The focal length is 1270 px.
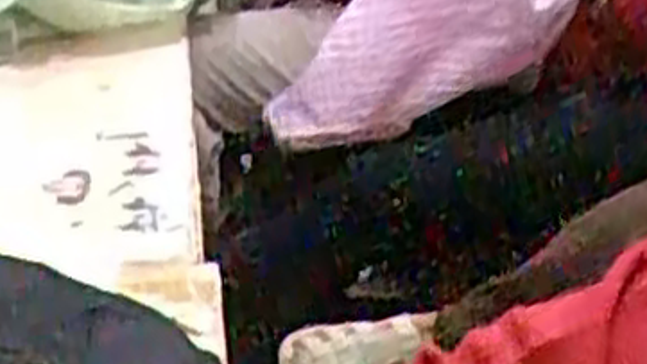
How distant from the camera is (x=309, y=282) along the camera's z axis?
1.77 m

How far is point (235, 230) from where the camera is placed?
1642mm

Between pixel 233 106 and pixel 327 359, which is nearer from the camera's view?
pixel 327 359

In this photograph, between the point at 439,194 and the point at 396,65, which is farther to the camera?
the point at 439,194

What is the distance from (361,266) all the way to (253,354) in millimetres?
197

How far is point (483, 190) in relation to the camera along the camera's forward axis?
5.821 ft

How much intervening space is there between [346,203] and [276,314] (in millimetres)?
190

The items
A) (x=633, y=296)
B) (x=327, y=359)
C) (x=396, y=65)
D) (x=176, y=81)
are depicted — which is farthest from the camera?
(x=396, y=65)

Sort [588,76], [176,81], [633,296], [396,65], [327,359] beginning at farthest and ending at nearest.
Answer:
1. [588,76]
2. [396,65]
3. [327,359]
4. [176,81]
5. [633,296]

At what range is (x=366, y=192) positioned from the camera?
5.531ft

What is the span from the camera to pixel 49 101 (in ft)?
3.16

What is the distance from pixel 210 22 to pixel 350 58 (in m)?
0.25

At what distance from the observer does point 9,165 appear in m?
0.82

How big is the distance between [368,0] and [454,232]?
53.0 centimetres

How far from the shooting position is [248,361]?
5.715 feet

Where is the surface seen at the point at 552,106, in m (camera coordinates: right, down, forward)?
(0.294, -0.097, 1.661)

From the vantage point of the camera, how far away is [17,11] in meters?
1.08

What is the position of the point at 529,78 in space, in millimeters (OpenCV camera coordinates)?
(253, -128, 1583)

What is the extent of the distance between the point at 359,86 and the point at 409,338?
0.30 m

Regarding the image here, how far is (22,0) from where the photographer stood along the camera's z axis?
107.6 cm

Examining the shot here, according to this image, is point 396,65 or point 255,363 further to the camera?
point 255,363

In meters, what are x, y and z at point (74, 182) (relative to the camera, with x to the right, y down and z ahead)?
(-0.163, 0.000, 0.824)

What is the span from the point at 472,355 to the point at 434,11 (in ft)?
3.48
